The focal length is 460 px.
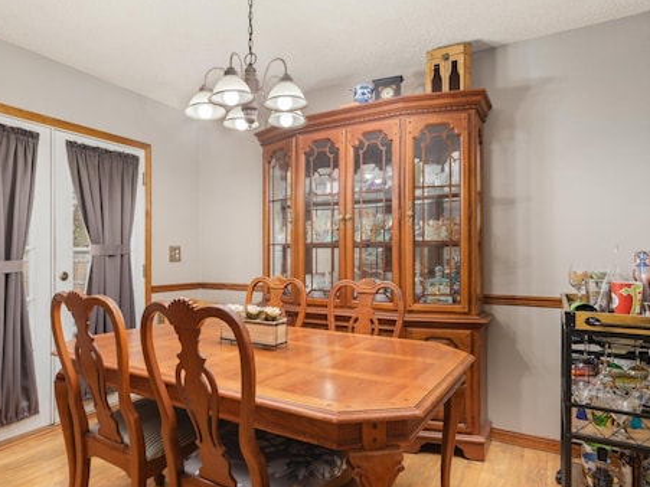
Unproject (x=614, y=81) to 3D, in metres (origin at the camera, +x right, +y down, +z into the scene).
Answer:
(1.64, -0.93, 2.77)

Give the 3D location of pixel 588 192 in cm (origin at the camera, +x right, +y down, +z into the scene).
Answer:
(153, -30, 284)

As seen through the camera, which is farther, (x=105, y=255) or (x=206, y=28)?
(x=105, y=255)

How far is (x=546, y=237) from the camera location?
115 inches

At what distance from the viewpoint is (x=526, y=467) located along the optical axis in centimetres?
268

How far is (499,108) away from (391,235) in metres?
1.07

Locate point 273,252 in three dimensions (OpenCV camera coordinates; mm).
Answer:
(-407, 70, 3480)

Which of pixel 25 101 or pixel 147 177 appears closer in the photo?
pixel 25 101

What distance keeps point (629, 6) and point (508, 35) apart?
59cm

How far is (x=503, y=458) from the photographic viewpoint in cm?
278

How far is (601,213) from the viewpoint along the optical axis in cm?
281

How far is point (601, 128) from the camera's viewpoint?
9.19ft

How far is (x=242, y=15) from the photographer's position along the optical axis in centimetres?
249

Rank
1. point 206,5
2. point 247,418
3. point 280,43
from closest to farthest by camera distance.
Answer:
point 247,418, point 206,5, point 280,43

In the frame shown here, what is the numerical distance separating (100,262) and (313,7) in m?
2.26

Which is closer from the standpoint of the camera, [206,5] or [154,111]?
[206,5]

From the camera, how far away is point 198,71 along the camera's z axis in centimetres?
323

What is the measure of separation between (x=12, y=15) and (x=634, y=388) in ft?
11.3

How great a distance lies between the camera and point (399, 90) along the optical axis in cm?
305

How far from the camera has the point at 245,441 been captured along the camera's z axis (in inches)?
51.6

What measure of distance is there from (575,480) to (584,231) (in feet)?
4.41

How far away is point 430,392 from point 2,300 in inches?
98.8

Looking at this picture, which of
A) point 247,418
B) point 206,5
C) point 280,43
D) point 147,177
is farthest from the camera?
point 147,177
